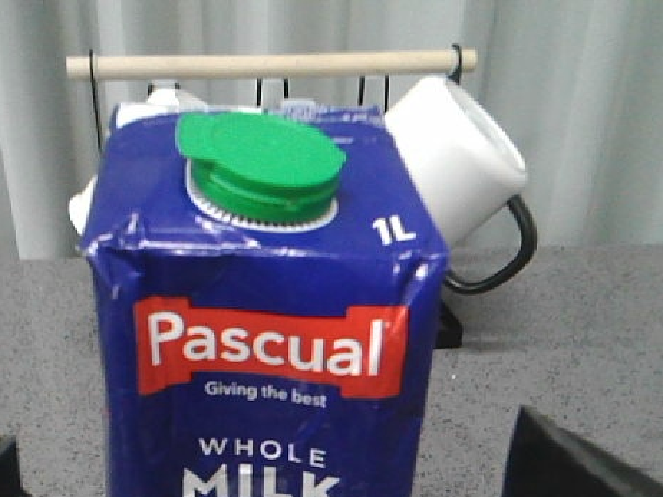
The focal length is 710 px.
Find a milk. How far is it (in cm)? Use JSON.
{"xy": [261, 433], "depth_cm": 15.2}
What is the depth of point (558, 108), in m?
0.584
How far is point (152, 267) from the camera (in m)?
0.135
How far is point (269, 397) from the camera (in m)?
0.148
